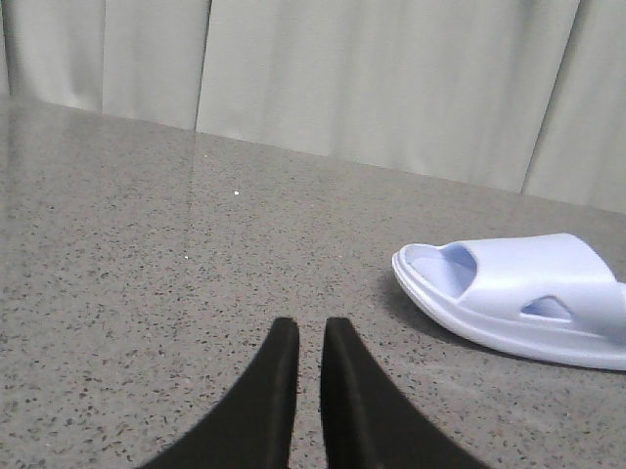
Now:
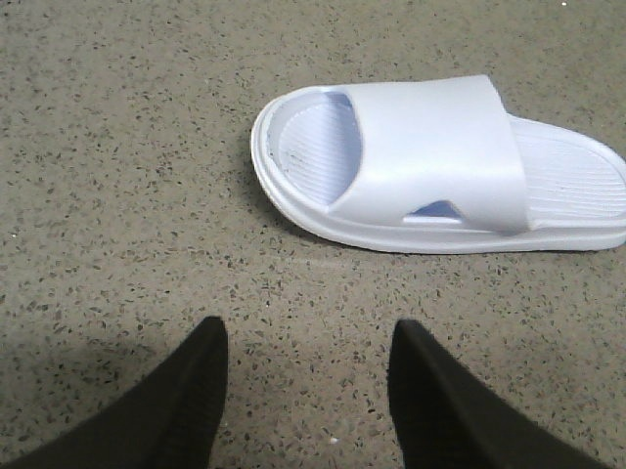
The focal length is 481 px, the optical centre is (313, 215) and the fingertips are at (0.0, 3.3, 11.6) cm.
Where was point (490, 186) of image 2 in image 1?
[588, 288]
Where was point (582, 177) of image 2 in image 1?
out of view
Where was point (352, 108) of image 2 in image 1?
[464, 249]
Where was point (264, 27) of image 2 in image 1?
[387, 231]
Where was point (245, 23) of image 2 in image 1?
[373, 229]
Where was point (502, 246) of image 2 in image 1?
[617, 361]
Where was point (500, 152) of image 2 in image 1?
[591, 269]
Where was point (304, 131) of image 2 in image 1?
[429, 267]
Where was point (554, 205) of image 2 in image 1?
out of view
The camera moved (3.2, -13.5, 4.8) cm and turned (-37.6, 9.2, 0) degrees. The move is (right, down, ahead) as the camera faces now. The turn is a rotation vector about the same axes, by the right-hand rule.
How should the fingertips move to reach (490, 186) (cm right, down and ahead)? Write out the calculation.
Match in image 1: (588, 288)
Lens distortion: small
Corrected for the turn = (588, 288) rotated by (37.6, -9.2, 0) degrees = (518, -44)
Shift in y = -44 − 186 = -230 px
Pixels from centre = -44 − 215 = -259 px
Depth = (focal length × move down − pixels from centre × move ahead) / shift = (481 × (-13.5) − (-259) × 4.8) / (-230) = (-6493.5 − (-1243.2)) / (-230) = -5250.3 / (-230) = 22.8 cm
Right of the camera = (x − centre x) × depth / focal length = (490 − 313) × 22.8 / 481 = 8.4 cm
Down from the camera = (y − centre y) × depth / focal length = (186 − 215) × 22.8 / 481 = -1.4 cm
From the fingertips = (right, down, depth) − fingertips = (8.4, -1.4, 22.8) − (0.0, 3.3, 11.6) = (8.4, -4.7, 11.2) cm
If I closed now, would that point be between the fingertips? no
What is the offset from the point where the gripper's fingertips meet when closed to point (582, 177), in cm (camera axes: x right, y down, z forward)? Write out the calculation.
Match in image 1: out of view, so can't triangulate
Estimated depth ≈ 28.5 cm
Right of the camera ≈ 15.7 cm
Down from the camera ≈ -2.2 cm
From the fingertips = (right, down, depth) − fingertips = (15.7, -2.2, 28.5) − (0.0, 3.3, 11.6) = (15.7, -5.5, 16.9) cm
If I closed now, would that point be between the fingertips? no
